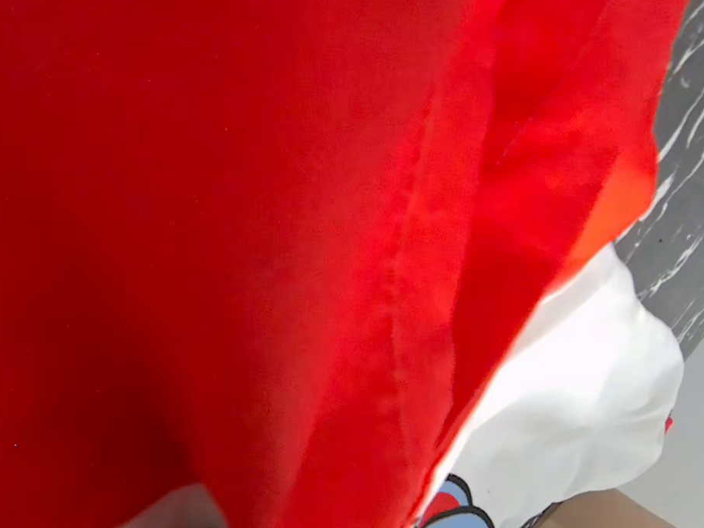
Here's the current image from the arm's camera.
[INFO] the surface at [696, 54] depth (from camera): 19cm
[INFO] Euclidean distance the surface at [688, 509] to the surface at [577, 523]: 19cm
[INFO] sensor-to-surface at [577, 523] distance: 48cm
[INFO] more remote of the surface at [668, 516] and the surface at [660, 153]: the surface at [668, 516]
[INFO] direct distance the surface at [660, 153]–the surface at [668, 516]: 53cm
